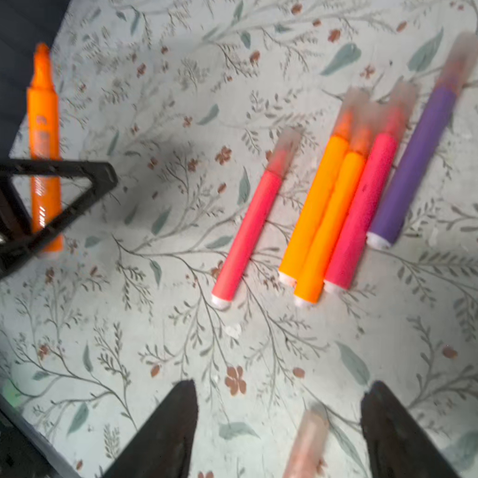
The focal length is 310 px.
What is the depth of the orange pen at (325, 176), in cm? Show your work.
Real size ≈ 13.4 cm
Edges: (284, 283), (359, 89)
Apparent size = √((359 - 284)² + (283 - 89)²) = 208 px
Depth = focal length · real size / apparent size = 310 · 13.4 / 208 = 20.0 cm
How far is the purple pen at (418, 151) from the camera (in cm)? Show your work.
Real size ≈ 13.6 cm
Edges: (376, 248), (471, 33)
Apparent size = √((471 - 376)² + (248 - 33)²) = 235 px
Depth = focal length · real size / apparent size = 310 · 13.6 / 235 = 17.9 cm
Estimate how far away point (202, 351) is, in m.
0.232
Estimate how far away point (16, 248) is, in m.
0.177
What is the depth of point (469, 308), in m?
0.161
